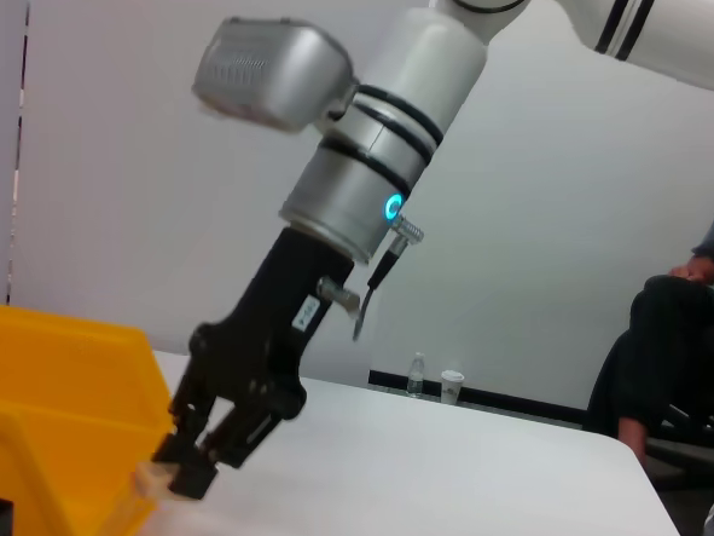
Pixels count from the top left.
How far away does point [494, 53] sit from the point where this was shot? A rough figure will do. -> approx. 261 centimeters
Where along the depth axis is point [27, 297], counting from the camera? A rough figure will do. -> approx. 82 centimeters
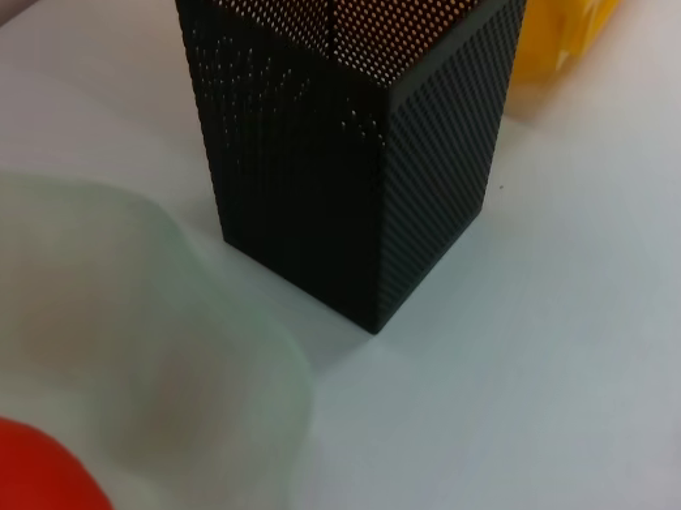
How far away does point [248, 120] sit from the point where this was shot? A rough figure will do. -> approx. 23 centimeters
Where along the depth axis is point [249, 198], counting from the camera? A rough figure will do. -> approx. 26 centimeters
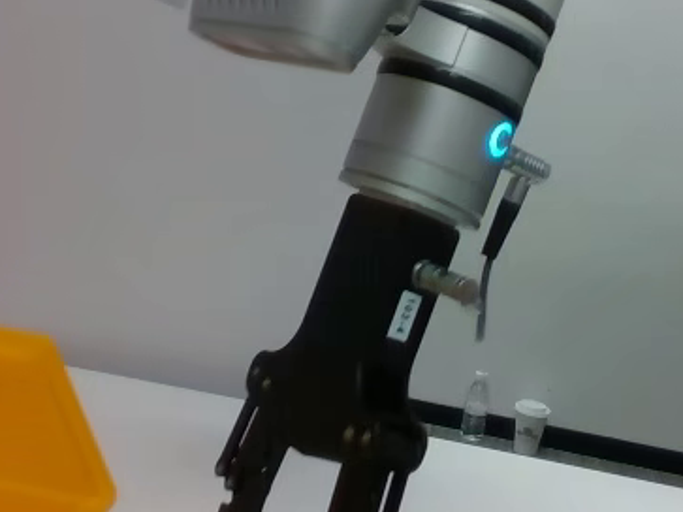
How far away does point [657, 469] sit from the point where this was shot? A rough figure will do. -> approx. 288 centimeters
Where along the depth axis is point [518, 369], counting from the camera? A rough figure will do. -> approx. 288 centimeters
